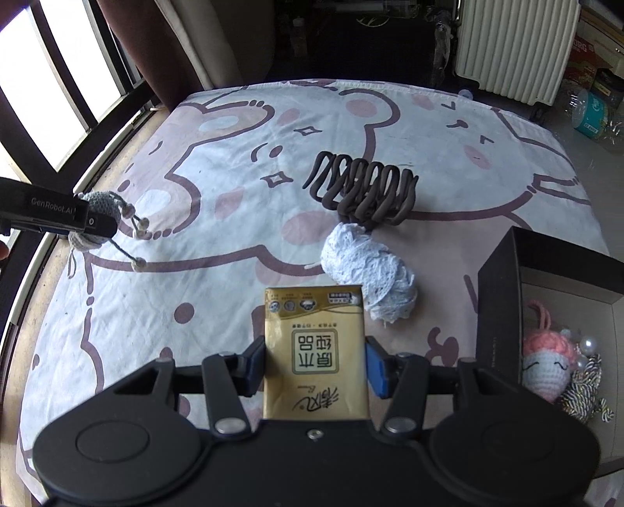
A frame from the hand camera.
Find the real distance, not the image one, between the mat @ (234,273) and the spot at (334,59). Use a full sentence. The vector from the mat @ (234,273) to the spot at (334,59) has a length of 69.9 centimetres.
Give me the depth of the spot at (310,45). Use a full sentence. The camera's distance to the spot at (310,45) comes out to 61.1 centimetres.
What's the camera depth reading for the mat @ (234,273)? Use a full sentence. The distance between the lens and the mat @ (234,273) is 25.2 centimetres.
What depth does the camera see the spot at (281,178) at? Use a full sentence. The camera sees the spot at (281,178) at a depth of 30.5 centimetres.
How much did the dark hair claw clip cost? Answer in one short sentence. The photo can't tell us what the hair clip cost.
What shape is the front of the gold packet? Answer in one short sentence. The front of the gold packet is rectangular.
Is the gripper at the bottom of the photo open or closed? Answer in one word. Open
